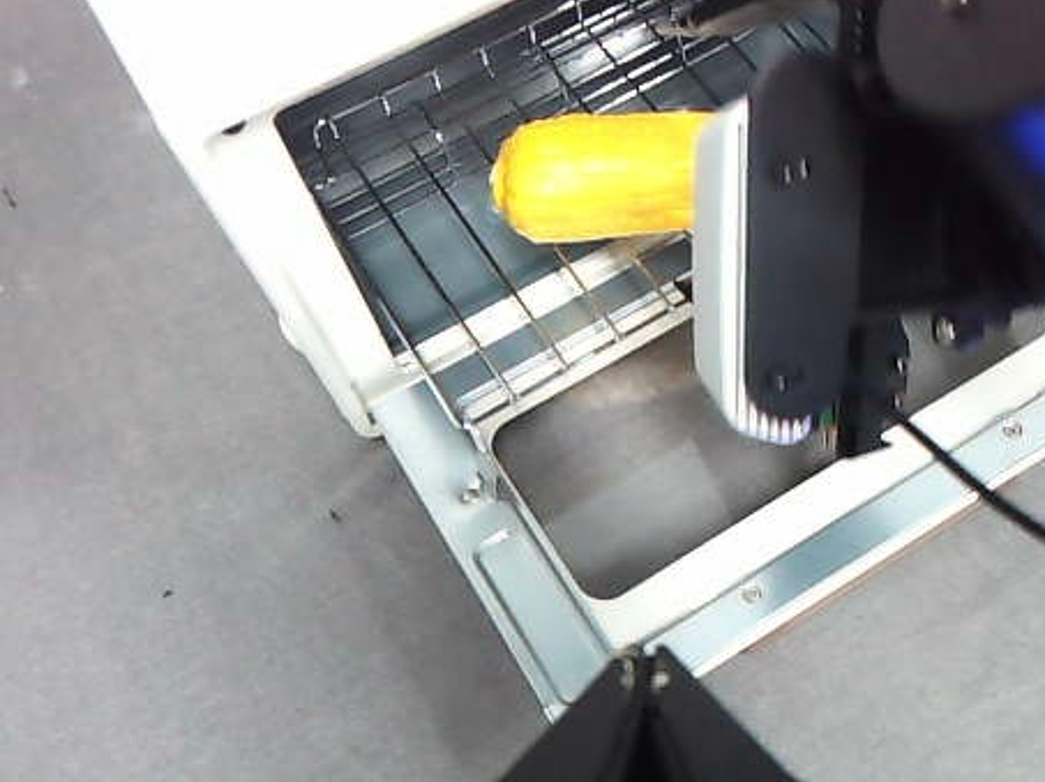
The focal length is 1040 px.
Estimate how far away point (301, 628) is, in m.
0.424
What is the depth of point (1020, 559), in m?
0.419
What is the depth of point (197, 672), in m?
0.419
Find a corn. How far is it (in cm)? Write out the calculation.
Position in the image: (577, 178)
Edge pixels: (600, 115), (602, 235)
Span in the image = √((602 − 600)² + (235 − 115)²) = 120 px
Actual span ≈ 4.1 cm
Depth = focal length × actual span ÷ span in the image = 1040 × 4.1 ÷ 120 = 35.5 cm
